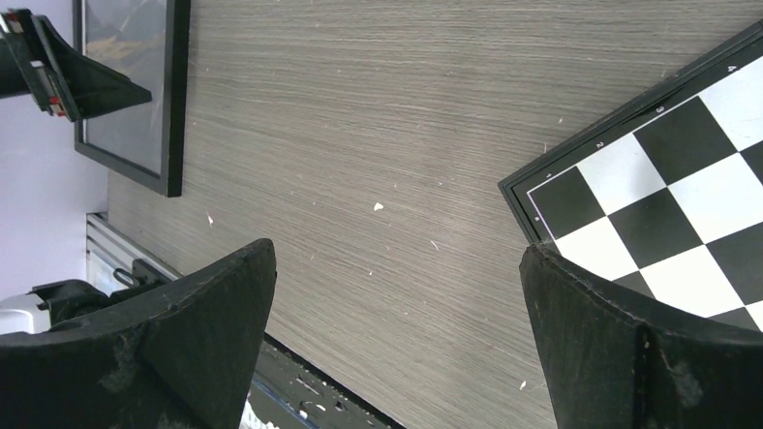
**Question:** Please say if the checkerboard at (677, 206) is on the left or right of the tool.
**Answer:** Pretty sure it's right.

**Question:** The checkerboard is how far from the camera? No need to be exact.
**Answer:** The checkerboard sits about 23 cm away.

